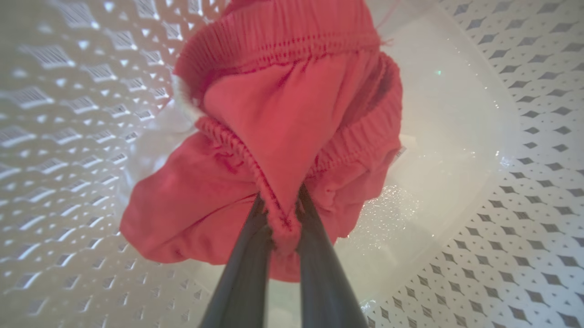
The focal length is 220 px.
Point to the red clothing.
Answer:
(274, 127)

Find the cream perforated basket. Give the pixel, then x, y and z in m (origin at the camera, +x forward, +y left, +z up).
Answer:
(525, 159), at (0.135, -0.150, -0.001)

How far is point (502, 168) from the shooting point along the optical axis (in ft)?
0.490

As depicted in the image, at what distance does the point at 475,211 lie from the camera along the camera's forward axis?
15.7cm

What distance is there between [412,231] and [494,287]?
0.054 m

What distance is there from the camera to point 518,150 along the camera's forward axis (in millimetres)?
137

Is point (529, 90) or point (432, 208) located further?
point (432, 208)

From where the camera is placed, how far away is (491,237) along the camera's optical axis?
5.63 inches

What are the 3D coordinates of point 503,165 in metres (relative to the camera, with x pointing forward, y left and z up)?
(0.148, -0.147, -0.006)

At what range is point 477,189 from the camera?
15.9 centimetres

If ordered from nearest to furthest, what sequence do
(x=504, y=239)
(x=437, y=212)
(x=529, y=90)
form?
(x=529, y=90), (x=504, y=239), (x=437, y=212)

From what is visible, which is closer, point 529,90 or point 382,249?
point 529,90

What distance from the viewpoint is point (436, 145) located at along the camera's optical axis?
157 mm

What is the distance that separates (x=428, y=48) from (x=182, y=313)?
238 mm

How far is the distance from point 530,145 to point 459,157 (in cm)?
3.9

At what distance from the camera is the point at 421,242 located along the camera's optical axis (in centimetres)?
16.6

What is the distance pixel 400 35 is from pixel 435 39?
0.067ft

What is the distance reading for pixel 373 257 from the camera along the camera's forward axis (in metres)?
0.166

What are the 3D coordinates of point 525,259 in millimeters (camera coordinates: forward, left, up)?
(123, -138, -60)
